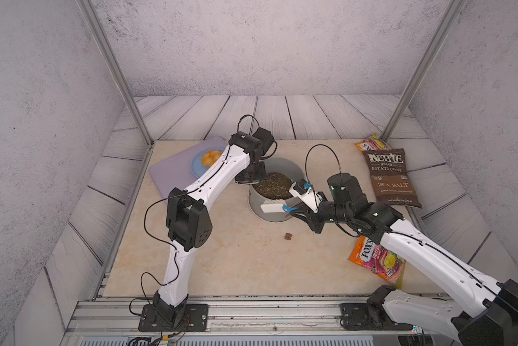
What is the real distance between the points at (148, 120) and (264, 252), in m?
0.798
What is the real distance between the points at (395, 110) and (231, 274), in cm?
98.2
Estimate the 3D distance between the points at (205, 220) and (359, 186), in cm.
36.0
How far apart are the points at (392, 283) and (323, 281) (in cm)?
21.7
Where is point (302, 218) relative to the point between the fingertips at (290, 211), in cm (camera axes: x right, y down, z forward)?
2.9, 1.3, -3.0
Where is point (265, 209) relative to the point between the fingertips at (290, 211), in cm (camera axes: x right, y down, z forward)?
-7.1, 0.7, 7.0
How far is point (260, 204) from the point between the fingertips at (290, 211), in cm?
11.4
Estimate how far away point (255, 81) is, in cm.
103.0
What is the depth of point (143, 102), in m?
1.099
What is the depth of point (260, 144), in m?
0.657
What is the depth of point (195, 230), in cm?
52.8
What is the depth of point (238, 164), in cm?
60.8
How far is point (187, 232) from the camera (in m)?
0.543
